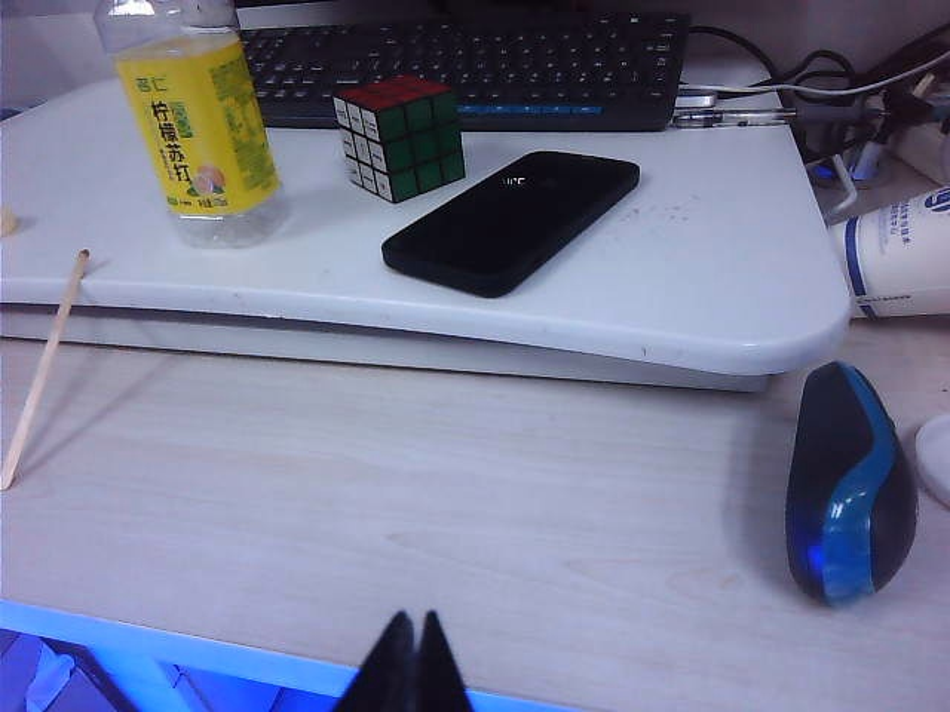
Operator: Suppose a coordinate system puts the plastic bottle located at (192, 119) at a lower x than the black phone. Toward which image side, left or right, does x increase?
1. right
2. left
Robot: 1. right
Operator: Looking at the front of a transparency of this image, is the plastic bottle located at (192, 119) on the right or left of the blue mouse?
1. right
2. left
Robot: 2. left
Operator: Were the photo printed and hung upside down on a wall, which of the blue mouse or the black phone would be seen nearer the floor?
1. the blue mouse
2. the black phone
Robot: 2. the black phone
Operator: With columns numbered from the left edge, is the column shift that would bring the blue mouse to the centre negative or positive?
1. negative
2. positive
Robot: 1. negative
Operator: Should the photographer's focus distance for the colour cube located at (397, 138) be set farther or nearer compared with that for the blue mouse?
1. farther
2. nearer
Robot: 1. farther
